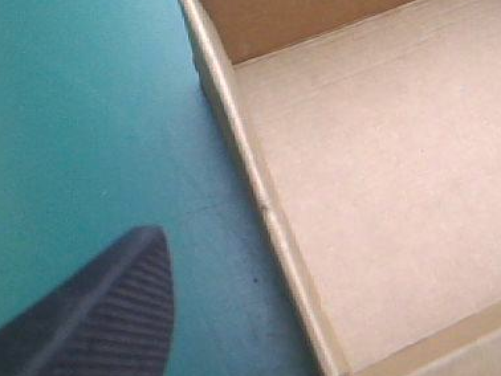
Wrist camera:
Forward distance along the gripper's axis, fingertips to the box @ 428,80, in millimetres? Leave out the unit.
267
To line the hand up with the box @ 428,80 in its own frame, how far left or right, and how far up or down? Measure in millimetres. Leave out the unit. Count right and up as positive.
[48, -58]
